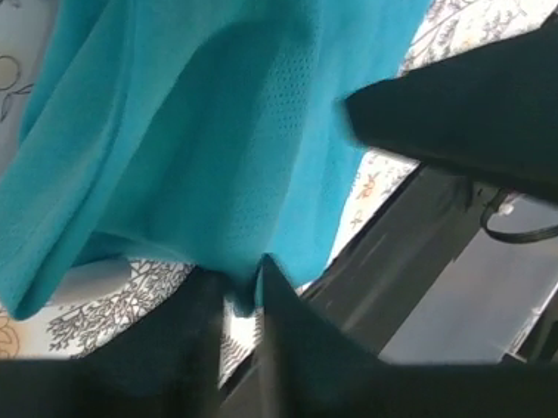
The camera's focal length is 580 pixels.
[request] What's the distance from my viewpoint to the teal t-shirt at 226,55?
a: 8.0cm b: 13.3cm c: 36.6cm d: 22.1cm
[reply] b
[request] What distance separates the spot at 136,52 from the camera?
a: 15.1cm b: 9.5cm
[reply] b
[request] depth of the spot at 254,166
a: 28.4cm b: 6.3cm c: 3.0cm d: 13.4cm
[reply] d
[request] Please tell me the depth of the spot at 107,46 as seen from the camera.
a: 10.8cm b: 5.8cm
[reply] a
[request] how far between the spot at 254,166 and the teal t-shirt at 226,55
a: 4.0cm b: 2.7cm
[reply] b
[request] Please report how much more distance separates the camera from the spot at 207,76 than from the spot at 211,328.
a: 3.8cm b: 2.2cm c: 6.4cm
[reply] a
